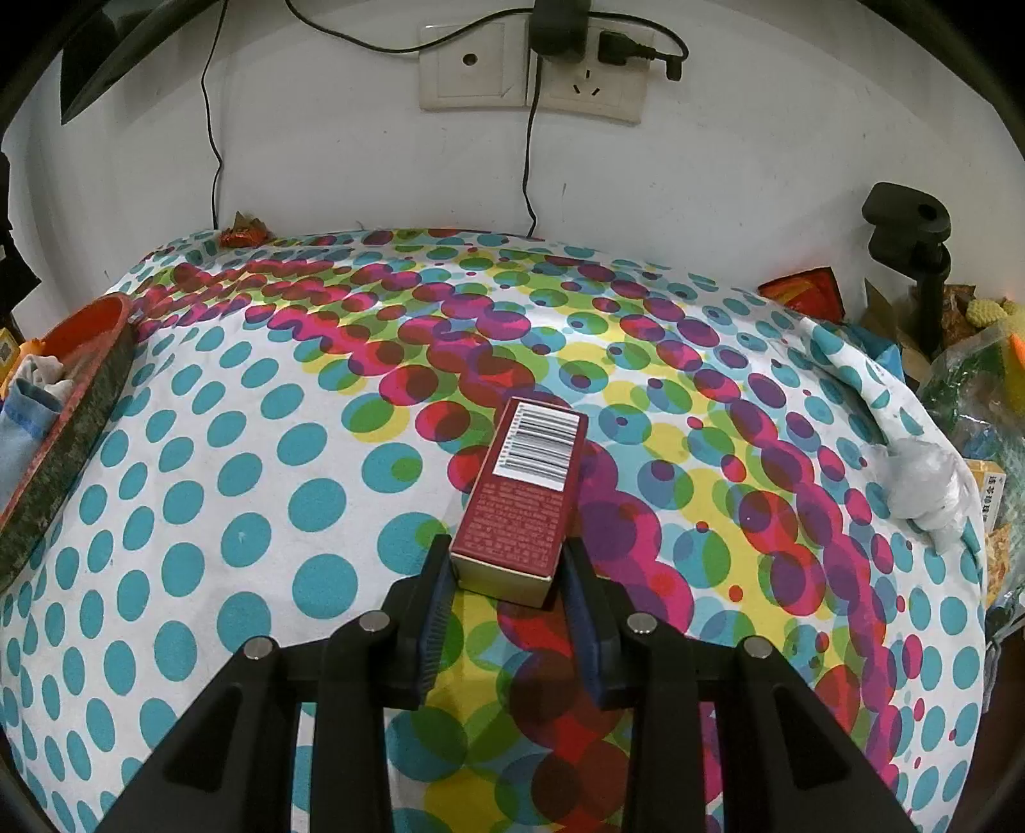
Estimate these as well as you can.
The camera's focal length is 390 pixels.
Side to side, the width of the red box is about 3 centimetres.
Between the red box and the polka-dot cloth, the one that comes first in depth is the red box.
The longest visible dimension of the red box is 6 centimetres.
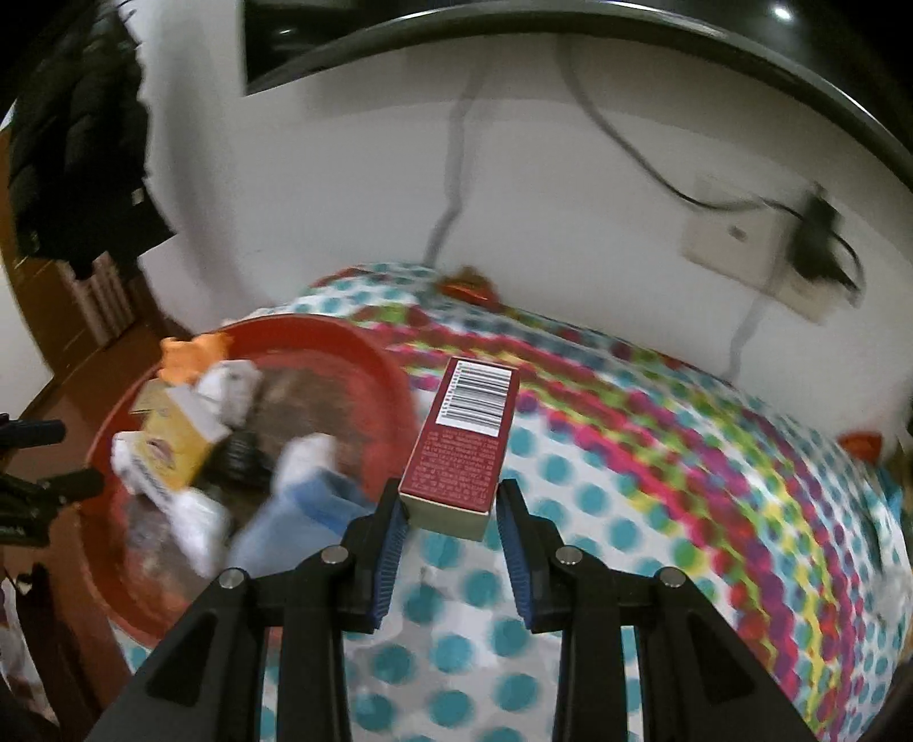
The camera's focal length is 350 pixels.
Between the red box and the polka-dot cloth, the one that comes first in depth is the red box.
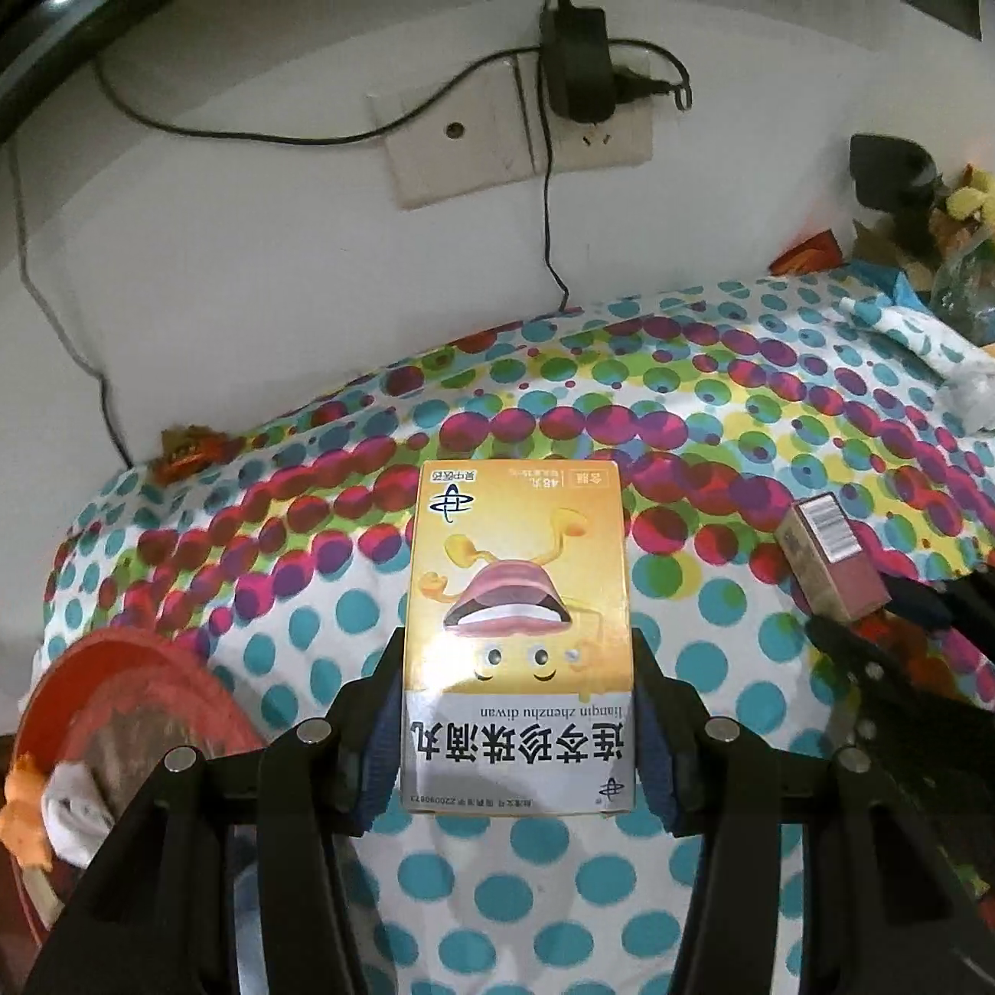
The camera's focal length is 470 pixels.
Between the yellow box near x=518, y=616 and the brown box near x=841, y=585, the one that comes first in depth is the yellow box.
